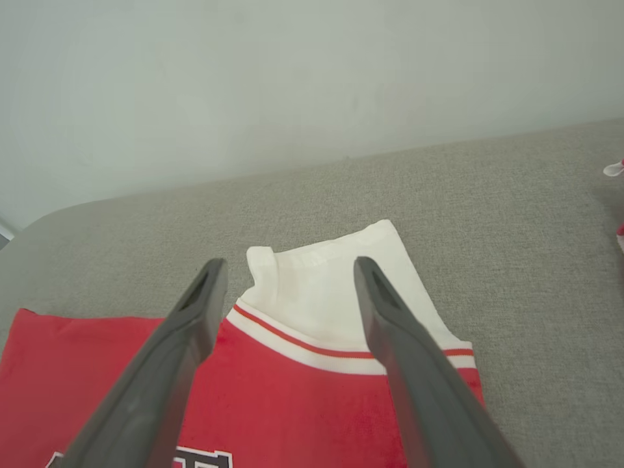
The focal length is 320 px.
What depth would a depth sensor at the camera report for the spot at <567, 262>?
I'd estimate 20.3 cm.
Is the spot at <124, 130> more distant from the camera than 80 cm? Yes or no?
No.
the depth at the spot at <506, 197>?
Its depth is about 25.3 cm.
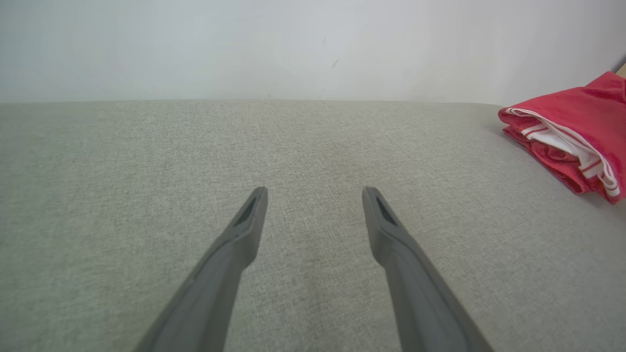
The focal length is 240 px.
What depth would a depth sensor at the camera report for the spot at <534, 223>?
I'd estimate 19.9 cm.
Is the spot at <324, 57> more distant from the camera than 100 cm? Yes or no?
No.
the depth at the spot at <136, 119>?
Its depth is about 20.2 cm.
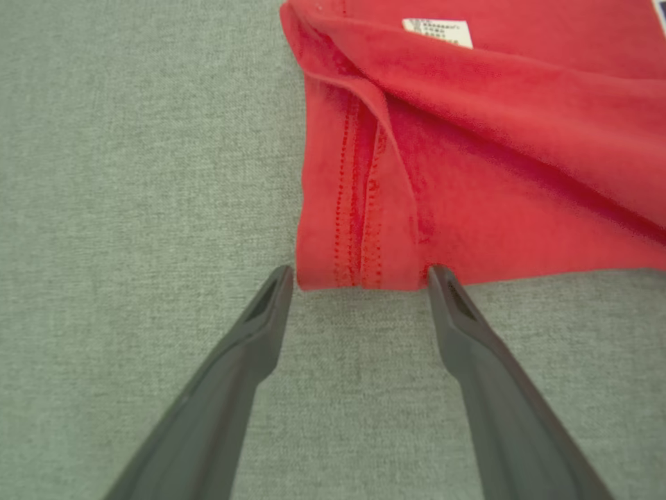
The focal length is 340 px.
What depth would a depth sensor at the camera report for the spot at <98, 358>?
I'd estimate 12.5 cm.
Is the spot at <334, 51> more distant from the camera than 20 cm? Yes or no?
No.
the depth at the spot at <309, 185>?
Its depth is about 11.5 cm.
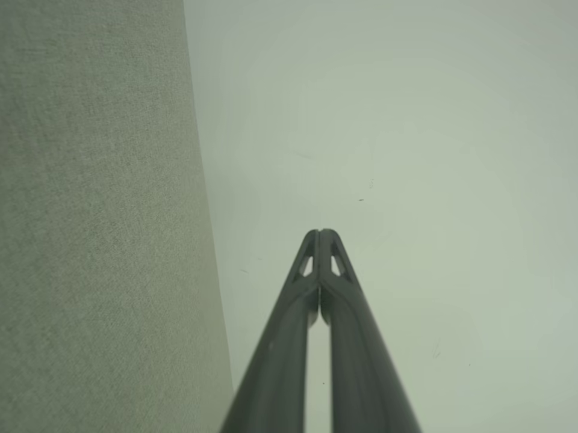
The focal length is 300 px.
What depth would a depth sensor at the camera report for the spot at <44, 224>?
I'd estimate 14.1 cm.
Is the spot at <555, 213> more distant from the camera than 80 cm? Yes or no?
No.
the depth at the spot at <261, 43>?
Its depth is about 45.4 cm.
